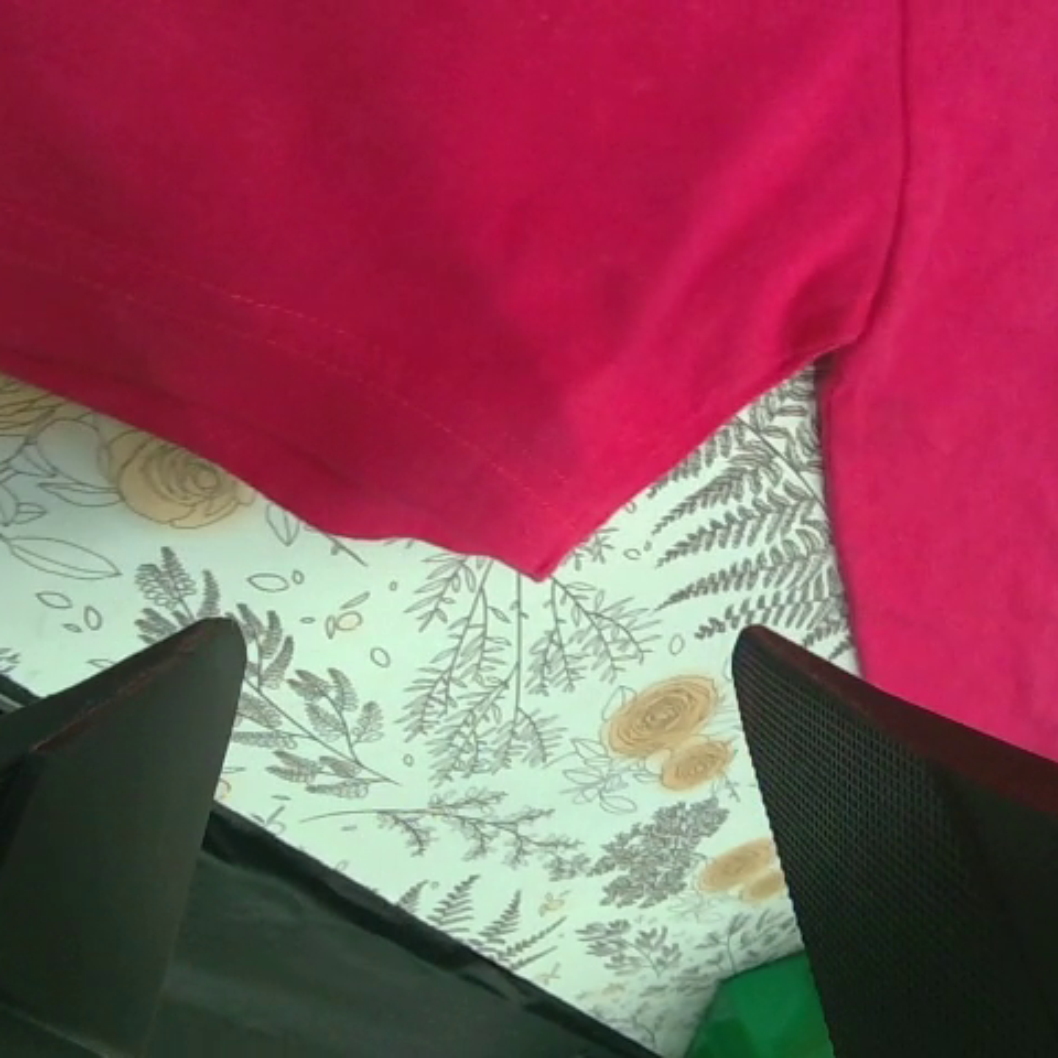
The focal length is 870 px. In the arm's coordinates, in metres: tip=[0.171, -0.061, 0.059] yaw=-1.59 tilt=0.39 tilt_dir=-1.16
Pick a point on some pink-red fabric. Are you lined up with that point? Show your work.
Pink-red fabric: at (444, 265)
Going straight down, the gripper lands at: (411, 501)
Offset right in the image ≈ 0.008 m
Offset up in the image ≈ 0.051 m
Image right, in the arm's axes = (cos(yaw), sin(yaw)) = (cos(-1.59), sin(-1.59)) = (-0.019, -1.000)
Image up, in the arm's axes = (-sin(yaw), cos(yaw)) = (1.000, -0.019)
Move = offset right × image right + offset up × image up = 0.008 × (-0.019, -1.000) + 0.051 × (1.000, -0.019) = (0.051, -0.009) m
Target = tip + move = (0.171, -0.061) + (0.051, -0.009) = (0.222, -0.070) m
Distance to move = √(0.051² + (-0.009)²) = 0.052 m
Lined up (within 0.02 m)? 0.052 ≥ 0.02, so no
